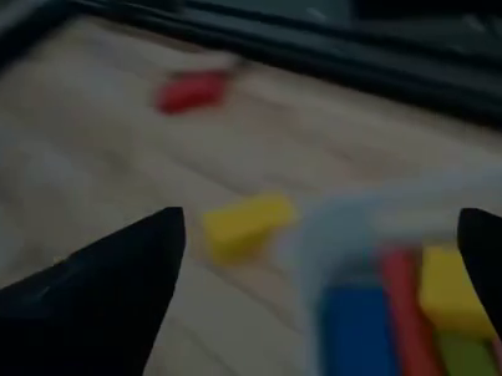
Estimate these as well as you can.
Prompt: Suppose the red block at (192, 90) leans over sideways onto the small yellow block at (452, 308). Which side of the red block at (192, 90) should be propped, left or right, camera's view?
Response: right

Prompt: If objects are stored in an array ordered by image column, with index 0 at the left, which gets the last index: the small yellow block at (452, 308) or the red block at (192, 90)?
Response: the small yellow block

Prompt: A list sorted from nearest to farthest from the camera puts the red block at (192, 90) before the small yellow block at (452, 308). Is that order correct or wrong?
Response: wrong

